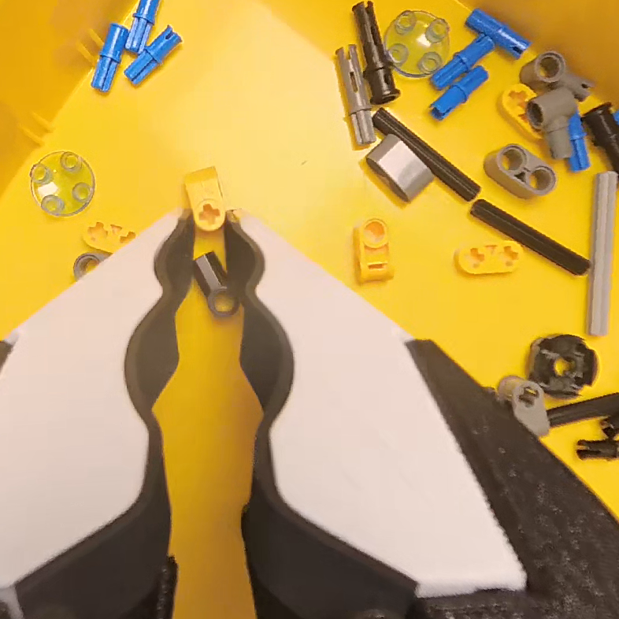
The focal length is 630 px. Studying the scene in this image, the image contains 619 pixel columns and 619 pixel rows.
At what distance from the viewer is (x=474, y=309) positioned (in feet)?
0.535

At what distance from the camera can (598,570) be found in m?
0.071

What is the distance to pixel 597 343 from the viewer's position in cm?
16.9

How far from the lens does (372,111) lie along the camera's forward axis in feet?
0.508

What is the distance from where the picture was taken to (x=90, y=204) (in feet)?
0.484

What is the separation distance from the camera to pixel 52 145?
0.145 metres

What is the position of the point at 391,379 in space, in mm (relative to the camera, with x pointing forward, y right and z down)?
(92, 10, 9)

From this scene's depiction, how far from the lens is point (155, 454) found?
0.249 feet

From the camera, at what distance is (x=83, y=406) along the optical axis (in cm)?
8.1

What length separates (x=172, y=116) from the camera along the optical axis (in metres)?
0.149
